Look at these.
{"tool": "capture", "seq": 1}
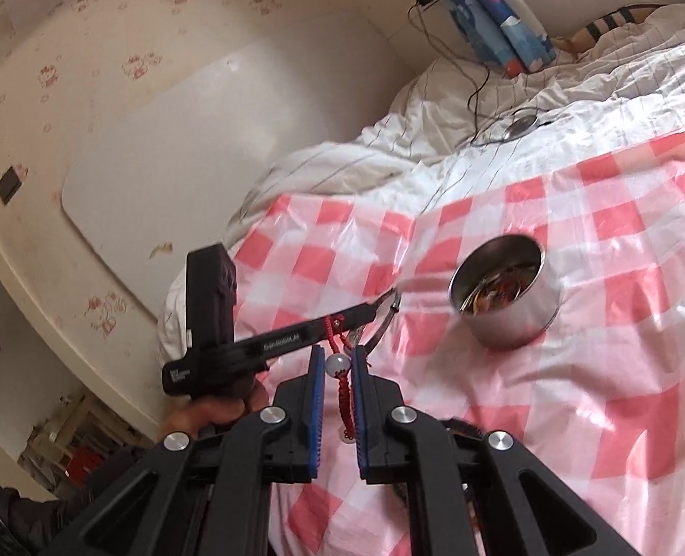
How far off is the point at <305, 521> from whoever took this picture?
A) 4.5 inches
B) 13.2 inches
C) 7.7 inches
C
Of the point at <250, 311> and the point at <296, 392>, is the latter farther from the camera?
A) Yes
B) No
B
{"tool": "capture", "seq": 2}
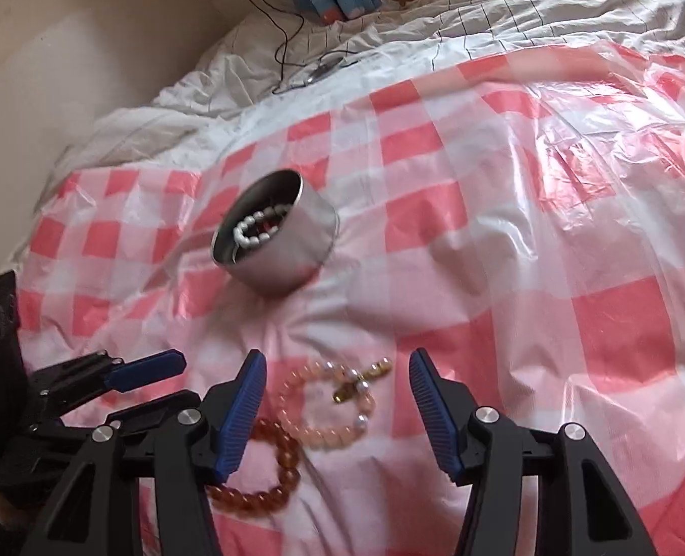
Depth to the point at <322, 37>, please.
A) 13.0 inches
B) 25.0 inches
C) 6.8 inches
B
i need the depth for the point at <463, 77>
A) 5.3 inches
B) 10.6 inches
B
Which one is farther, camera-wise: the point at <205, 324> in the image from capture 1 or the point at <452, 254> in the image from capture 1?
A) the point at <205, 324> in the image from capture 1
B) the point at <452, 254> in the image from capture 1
B
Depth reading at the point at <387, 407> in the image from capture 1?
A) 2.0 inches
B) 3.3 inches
B
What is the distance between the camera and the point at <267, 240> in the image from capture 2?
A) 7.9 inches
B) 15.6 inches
A
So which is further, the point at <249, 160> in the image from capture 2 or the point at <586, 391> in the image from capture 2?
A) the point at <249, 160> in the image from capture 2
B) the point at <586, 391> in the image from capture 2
A
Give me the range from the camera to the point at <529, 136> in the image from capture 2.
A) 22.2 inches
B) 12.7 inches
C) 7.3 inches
C
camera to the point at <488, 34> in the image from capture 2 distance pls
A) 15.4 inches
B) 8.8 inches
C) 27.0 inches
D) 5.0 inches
A
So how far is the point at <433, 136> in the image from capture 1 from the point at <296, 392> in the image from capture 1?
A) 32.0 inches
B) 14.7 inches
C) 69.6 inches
A
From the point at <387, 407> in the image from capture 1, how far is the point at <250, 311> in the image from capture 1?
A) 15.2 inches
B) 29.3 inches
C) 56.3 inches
A
